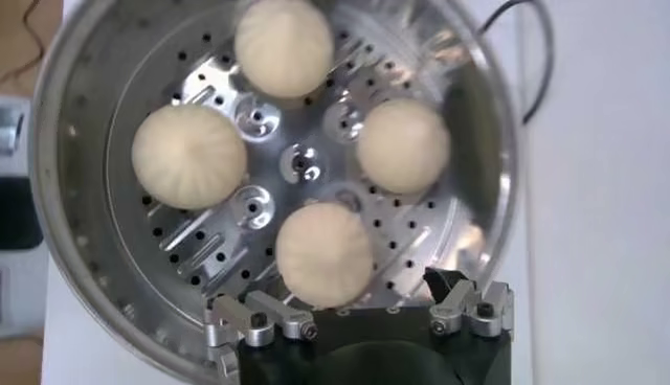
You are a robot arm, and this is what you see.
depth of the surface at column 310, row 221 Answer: 232 mm
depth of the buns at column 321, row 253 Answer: 226 mm
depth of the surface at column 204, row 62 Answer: 268 mm
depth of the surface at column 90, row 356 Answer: 365 mm
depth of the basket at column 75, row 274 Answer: 180 mm
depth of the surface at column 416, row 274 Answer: 285 mm
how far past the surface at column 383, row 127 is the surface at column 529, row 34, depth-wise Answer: 233 mm
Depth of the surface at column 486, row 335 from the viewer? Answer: 144 mm
